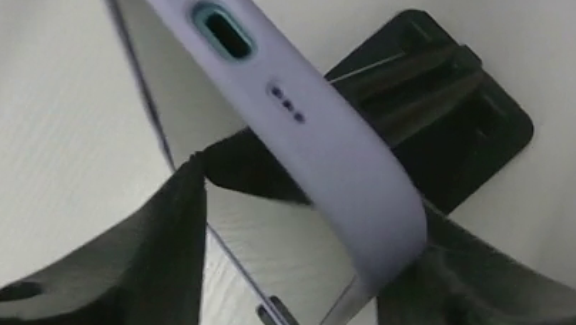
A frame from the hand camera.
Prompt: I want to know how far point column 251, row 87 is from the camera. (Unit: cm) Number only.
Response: 8.5

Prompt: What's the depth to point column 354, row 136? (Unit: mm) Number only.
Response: 83

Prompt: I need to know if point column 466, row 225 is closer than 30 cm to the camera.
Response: Yes.

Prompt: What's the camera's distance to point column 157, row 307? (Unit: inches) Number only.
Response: 3.3

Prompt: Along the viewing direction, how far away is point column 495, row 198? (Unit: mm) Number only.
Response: 230

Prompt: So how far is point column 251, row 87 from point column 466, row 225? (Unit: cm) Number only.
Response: 16.5

